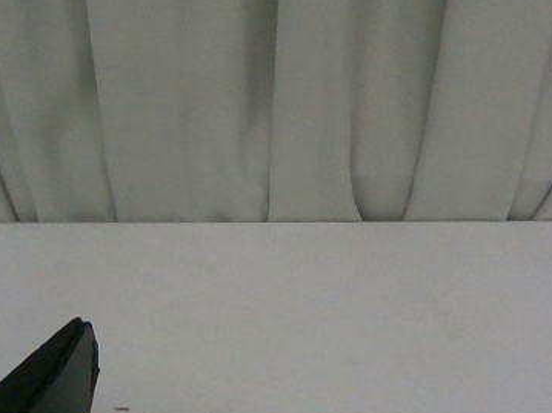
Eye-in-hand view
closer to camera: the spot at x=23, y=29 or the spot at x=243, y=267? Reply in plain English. Of the spot at x=23, y=29 and the spot at x=243, y=267, the one in front from the camera's view is the spot at x=23, y=29.
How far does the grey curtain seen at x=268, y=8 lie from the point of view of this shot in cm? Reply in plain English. From where the picture was taken, the grey curtain seen at x=268, y=8 is about 46.1 centimeters away.
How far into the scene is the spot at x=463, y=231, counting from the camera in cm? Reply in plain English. Looking through the camera, the spot at x=463, y=231 is about 58.3 centimeters away.
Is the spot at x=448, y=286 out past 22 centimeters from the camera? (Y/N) Y
